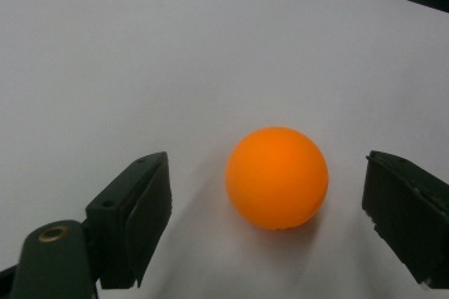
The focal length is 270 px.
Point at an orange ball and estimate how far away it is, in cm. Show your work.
Pixel: (278, 172)
Opposite edges: (226, 177), (328, 177)
Size in the image = 328 - 226 = 102 px
Actual size: about 3.7 cm
Distance from the camera = focal length * actual size / size in the image = 270 * 3.7 / 102 = 9.8 cm
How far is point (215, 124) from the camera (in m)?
0.148
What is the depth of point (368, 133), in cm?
15.2
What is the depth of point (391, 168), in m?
0.080
